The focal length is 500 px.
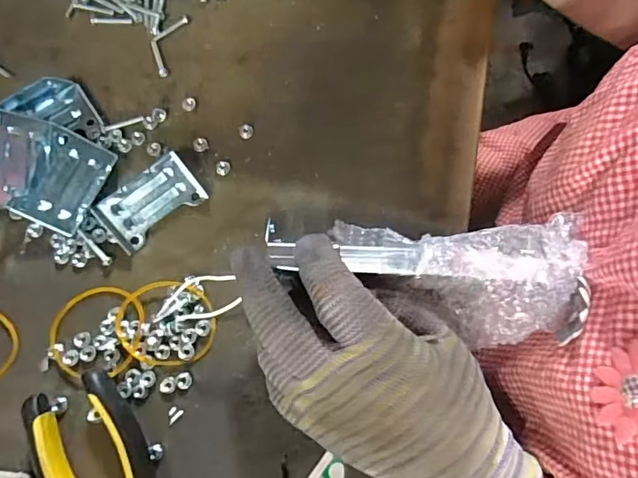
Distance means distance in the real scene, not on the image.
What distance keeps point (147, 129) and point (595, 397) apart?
0.967 ft

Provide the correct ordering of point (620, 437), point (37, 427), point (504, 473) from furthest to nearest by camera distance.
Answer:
point (37, 427), point (504, 473), point (620, 437)

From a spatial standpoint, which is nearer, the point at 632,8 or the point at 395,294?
the point at 395,294

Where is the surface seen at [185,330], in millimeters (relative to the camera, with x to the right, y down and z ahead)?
(-78, 54, 296)

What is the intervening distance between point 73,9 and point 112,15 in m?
0.03

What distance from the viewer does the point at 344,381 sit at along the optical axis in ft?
0.70

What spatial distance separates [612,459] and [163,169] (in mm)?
276

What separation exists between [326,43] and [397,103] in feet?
0.21

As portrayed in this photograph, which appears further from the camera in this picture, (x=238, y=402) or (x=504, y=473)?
(x=238, y=402)

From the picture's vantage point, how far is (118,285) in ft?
1.01

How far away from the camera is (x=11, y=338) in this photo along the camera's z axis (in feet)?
0.99

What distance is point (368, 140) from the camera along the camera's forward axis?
12.68 inches

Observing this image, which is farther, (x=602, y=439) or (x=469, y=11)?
(x=469, y=11)

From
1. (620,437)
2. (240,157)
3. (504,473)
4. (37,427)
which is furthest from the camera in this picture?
(240,157)

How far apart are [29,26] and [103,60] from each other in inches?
2.37

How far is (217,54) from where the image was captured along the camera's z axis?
1.112ft

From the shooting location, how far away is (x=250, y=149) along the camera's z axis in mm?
326

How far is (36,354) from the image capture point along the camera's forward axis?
11.75 inches

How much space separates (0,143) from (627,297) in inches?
13.54

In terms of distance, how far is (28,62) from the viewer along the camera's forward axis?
0.34m

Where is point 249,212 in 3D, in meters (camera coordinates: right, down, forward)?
(-0.043, -0.017, 0.313)

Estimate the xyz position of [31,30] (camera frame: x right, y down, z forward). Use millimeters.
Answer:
(-196, -143, 350)

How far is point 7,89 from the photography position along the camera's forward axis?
0.34 m
